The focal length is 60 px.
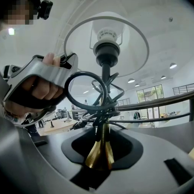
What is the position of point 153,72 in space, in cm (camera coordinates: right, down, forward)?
(483.5, -217.3, 331.1)

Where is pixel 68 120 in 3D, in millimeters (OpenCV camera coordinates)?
(-891, 718, 1653)

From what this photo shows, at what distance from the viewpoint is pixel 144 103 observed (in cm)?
53.2

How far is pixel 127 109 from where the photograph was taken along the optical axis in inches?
27.01

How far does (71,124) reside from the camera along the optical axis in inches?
50.82

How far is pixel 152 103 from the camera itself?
0.452 m

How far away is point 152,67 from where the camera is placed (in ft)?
9.781

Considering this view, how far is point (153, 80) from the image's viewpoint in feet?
12.296

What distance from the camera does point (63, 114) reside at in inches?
124.25

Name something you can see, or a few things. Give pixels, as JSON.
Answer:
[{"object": "black cord", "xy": [92, 98]}, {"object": "brass stem", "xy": [103, 132]}]

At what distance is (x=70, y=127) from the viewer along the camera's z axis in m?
1.221
